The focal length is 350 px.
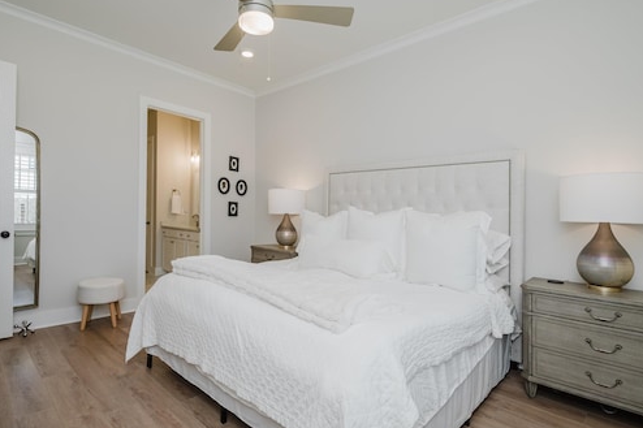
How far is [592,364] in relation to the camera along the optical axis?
2.12 m

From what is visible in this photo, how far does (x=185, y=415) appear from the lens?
1928mm

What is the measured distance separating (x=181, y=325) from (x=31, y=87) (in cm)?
269

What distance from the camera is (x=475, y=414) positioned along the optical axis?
212cm

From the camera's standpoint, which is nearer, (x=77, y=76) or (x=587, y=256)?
(x=587, y=256)

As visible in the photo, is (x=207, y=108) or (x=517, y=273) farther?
(x=207, y=108)

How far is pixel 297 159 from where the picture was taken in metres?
4.37

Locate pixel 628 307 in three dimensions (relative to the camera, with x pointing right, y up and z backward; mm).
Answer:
(1663, -513, -2041)

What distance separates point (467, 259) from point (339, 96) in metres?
2.37

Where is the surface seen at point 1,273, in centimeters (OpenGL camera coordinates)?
(-260, -49, -267)

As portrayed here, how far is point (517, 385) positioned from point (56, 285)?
3952mm

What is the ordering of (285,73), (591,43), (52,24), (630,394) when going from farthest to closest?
(285,73)
(52,24)
(591,43)
(630,394)

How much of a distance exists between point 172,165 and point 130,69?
99.7 inches

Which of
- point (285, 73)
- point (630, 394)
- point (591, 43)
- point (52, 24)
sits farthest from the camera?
point (285, 73)

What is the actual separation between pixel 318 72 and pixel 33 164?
3039 mm

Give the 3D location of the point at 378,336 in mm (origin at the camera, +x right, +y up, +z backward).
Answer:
(217, -482, -1402)

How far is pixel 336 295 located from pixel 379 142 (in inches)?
88.3

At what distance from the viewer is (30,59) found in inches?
118

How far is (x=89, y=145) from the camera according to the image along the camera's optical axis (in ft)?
11.0

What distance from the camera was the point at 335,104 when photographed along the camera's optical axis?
13.1 ft

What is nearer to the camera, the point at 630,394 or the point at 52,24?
the point at 630,394

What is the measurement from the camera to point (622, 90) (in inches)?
95.9

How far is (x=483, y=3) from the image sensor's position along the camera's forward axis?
113 inches
